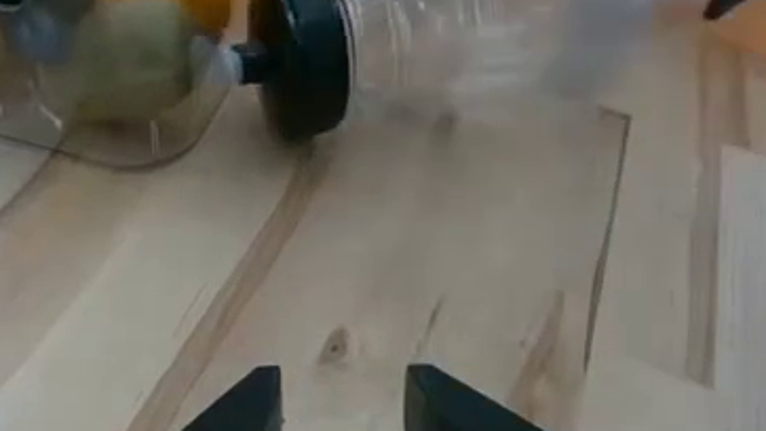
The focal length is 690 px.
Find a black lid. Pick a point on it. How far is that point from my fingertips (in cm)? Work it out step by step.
Where the fingertips would meet: pixel (350, 390), depth: about 11.0 cm
Black lid: pixel (292, 53), depth: about 26.3 cm
Forward = object depth - fingertip depth = 26.3 - 11.0 = 15.3 cm
Right of the fingertips: about -0.8 cm
Down from the fingertips: about -10.2 cm
Straight-line distance = sqrt(forward^2 + right^2 + down^2) = sqrt(15.3^2 + (-0.8)^2 + (-10.2)^2) = 18.4 cm
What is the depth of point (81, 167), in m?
0.29
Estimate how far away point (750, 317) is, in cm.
26.1
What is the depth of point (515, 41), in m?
0.30
